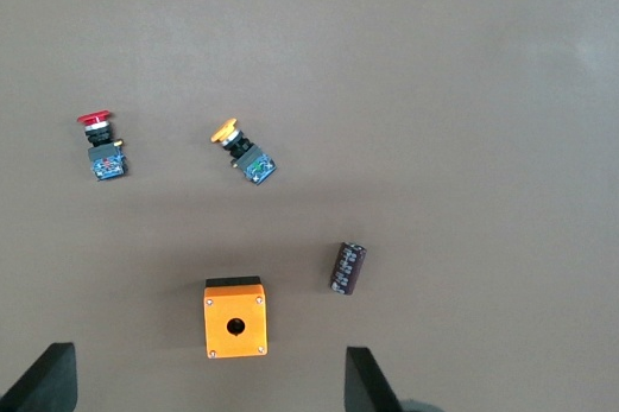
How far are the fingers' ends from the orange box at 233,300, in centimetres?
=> The orange box at 233,300 is 38.4 cm away.
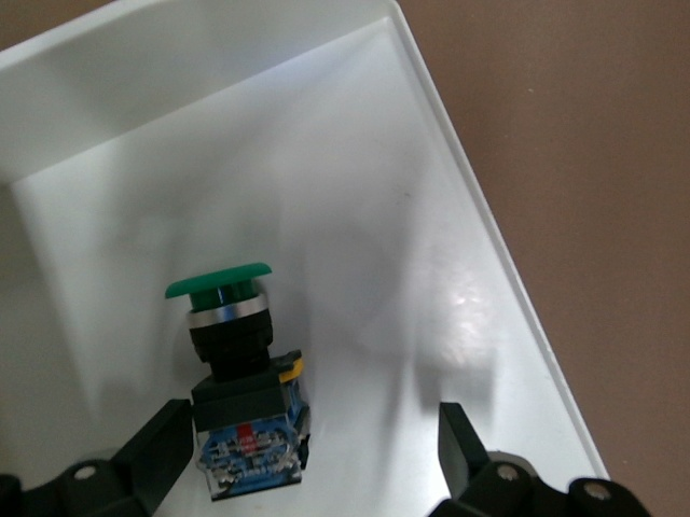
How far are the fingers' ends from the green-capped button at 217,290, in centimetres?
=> The green-capped button at 217,290 is 6.2 cm away.
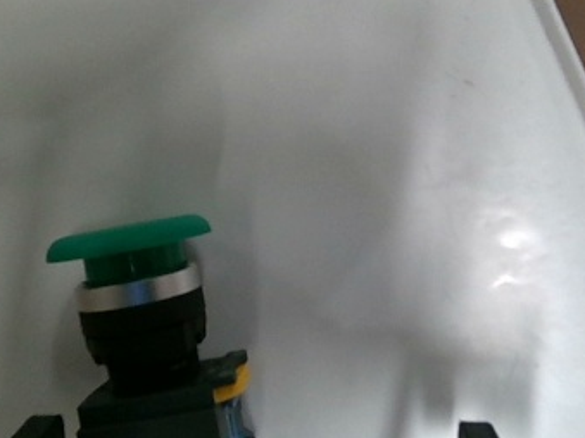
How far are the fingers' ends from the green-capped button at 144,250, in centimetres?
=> The green-capped button at 144,250 is 5.6 cm away.
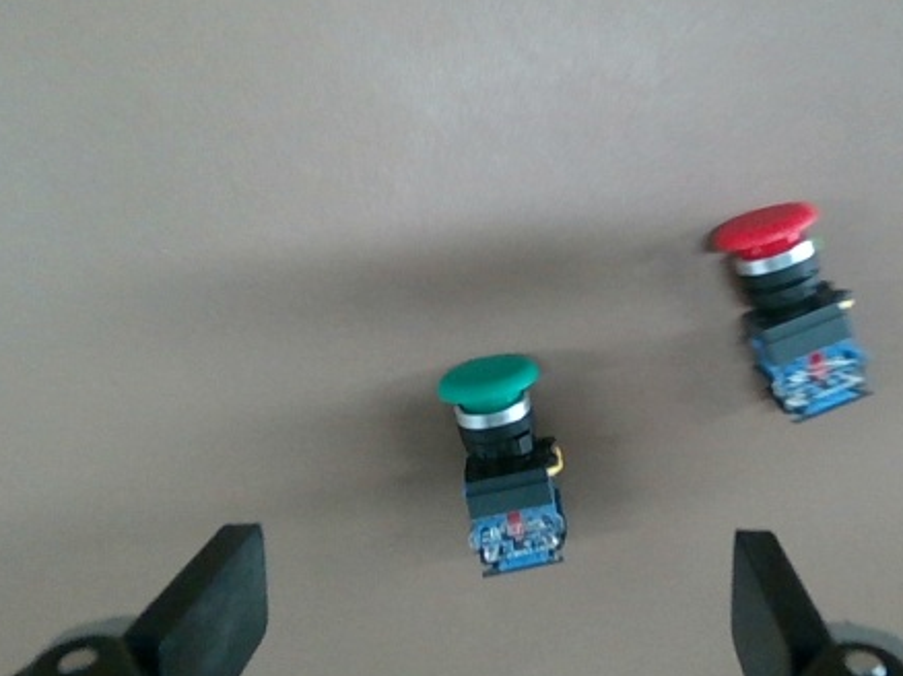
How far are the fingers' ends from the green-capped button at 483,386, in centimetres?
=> The green-capped button at 483,386 is 14.0 cm away.
